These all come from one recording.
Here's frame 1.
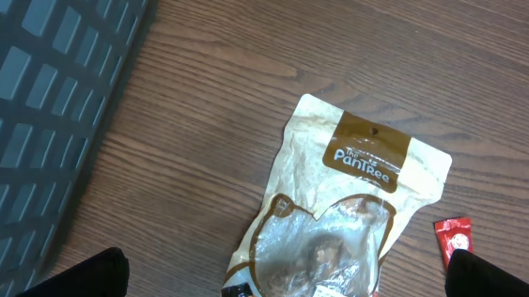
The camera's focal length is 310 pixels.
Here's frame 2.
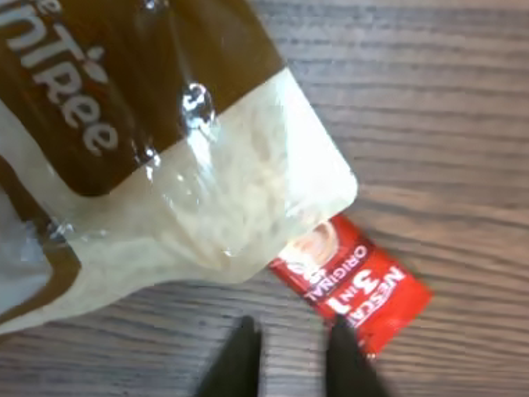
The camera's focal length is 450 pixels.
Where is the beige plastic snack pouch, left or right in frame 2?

left

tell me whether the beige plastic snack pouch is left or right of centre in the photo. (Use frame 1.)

right

